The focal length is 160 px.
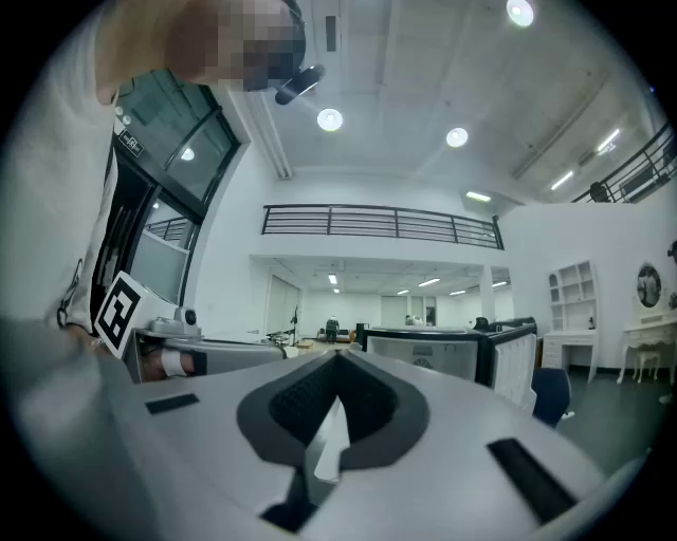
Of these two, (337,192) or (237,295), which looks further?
(337,192)

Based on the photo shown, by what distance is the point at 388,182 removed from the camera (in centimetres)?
396.9

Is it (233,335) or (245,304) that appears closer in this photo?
(233,335)

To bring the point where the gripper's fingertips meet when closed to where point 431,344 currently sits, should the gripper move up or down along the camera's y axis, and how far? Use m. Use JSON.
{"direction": "down", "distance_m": 0.279}

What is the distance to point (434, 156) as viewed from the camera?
3282 millimetres

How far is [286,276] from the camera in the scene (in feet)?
18.238

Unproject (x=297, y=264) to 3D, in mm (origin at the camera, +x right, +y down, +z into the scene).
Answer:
(-1314, -191, 4731)

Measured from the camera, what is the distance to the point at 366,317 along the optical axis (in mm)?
7771

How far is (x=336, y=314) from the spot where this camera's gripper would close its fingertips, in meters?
8.050

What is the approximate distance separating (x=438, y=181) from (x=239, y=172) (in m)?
5.146

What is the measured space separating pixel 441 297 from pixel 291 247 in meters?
7.376

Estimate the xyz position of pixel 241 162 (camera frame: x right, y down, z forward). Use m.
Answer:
(-1.969, -2.165, 2.482)

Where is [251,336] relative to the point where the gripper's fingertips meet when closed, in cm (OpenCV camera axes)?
(-159.1, 111.9, 238.7)

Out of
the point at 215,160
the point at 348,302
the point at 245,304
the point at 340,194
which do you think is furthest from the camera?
the point at 348,302

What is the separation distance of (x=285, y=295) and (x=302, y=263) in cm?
195.3

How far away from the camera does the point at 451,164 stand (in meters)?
3.397

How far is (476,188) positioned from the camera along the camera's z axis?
3900 mm

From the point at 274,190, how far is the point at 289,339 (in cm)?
482.4

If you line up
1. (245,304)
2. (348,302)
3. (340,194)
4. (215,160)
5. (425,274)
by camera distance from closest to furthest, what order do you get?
1. (215,160)
2. (245,304)
3. (340,194)
4. (425,274)
5. (348,302)

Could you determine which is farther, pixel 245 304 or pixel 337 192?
pixel 337 192

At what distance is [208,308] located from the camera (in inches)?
81.58

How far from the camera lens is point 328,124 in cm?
264.7

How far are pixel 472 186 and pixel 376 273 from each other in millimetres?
4288

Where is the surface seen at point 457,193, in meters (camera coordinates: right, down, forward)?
(3.589, -2.380, 3.956)

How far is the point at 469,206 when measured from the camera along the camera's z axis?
448.2cm

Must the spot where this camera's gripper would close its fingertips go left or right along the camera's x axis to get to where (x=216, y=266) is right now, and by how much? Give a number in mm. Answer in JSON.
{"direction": "left", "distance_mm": 2062}

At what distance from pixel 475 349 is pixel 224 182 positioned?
3679 mm
